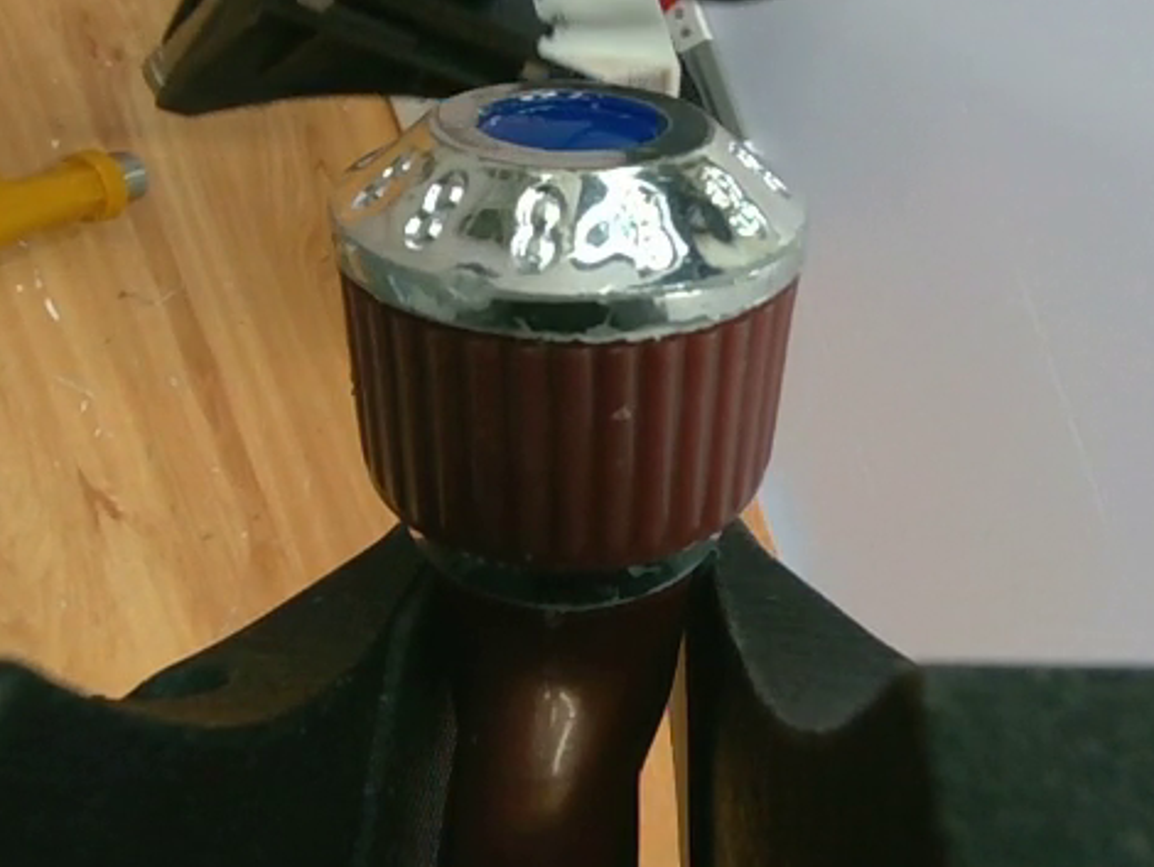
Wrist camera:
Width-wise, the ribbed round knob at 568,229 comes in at 3.3cm.
